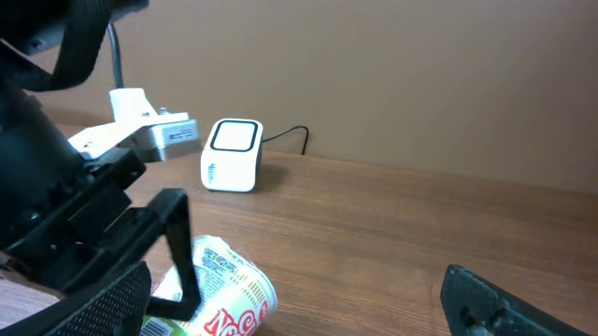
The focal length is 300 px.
To center on the white scanner, the arm must translate left.
Along the tool axis, the white scanner sits beyond the tool tip by 37.6 centimeters.
